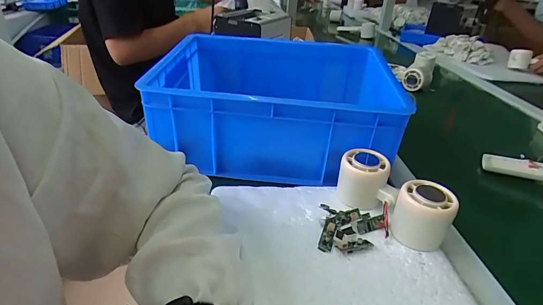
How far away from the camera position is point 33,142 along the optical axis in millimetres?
190

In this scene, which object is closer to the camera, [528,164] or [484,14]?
[528,164]

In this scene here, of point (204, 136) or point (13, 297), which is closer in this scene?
point (13, 297)

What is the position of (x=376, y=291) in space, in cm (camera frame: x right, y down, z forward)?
(9.4, 12.5, 30.2)

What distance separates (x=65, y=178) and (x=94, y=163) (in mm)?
26

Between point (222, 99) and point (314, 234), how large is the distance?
18.8 centimetres

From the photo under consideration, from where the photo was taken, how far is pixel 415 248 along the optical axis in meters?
0.35

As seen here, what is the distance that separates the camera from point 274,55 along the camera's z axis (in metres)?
0.60

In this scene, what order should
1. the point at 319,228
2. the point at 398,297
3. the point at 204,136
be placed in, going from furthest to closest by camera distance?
the point at 204,136 → the point at 319,228 → the point at 398,297

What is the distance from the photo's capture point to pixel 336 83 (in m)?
0.64

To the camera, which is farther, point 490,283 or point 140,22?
point 140,22

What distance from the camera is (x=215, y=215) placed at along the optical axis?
0.29 metres

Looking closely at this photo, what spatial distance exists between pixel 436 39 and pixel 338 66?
84.3cm

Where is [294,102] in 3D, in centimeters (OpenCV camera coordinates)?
(2.6, -5.7, 38.5)

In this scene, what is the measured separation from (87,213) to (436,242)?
0.32m

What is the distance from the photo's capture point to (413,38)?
4.165ft

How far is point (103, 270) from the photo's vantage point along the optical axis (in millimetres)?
297

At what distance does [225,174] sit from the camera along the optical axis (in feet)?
1.52

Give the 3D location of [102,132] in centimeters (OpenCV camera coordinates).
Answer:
(-12.4, -1.5, 24.6)

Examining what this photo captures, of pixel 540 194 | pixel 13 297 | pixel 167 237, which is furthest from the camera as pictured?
pixel 540 194

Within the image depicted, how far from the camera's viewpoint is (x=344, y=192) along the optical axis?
404 millimetres

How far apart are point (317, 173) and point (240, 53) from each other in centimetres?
27.9

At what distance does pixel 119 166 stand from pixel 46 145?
0.188ft
